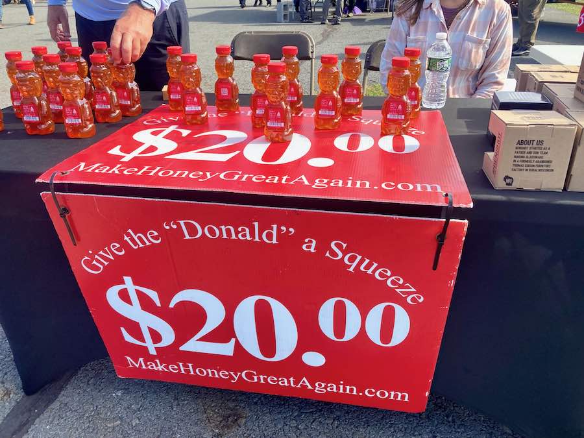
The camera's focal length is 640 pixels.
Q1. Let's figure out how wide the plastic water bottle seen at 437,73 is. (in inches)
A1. 2.3 in

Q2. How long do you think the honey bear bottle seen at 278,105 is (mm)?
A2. 164 mm

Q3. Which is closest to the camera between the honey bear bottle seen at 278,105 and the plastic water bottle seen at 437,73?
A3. The honey bear bottle

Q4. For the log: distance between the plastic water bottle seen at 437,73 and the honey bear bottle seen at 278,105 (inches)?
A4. 19.4 in

